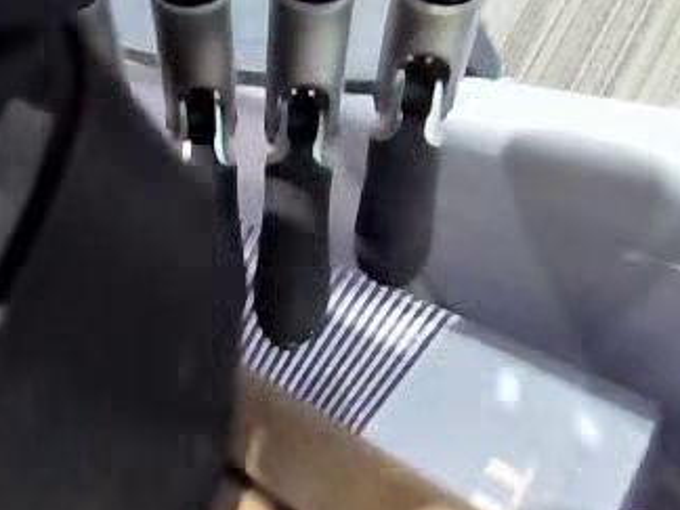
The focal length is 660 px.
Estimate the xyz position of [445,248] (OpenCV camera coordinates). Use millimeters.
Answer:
(26, -2, 180)

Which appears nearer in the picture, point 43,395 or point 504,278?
point 43,395

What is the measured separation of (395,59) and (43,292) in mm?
90

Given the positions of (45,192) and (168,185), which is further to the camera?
(168,185)

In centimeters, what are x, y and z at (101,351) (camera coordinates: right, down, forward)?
(-2.9, 1.2, 7.9)

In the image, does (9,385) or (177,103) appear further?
(177,103)

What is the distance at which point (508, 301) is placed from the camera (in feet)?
0.599

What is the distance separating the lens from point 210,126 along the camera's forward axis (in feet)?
0.411

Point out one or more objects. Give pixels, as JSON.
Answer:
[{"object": "box wall", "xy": [624, 271]}]

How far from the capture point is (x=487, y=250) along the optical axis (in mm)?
172

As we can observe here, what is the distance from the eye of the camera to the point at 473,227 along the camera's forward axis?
169 millimetres

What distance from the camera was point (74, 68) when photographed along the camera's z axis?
2.75 inches

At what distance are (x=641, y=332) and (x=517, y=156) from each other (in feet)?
0.163

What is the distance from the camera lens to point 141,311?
8.5cm

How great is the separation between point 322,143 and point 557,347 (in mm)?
89

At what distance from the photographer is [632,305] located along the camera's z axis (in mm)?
160

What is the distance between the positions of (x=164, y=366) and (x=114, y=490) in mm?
17

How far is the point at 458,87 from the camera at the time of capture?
149 millimetres
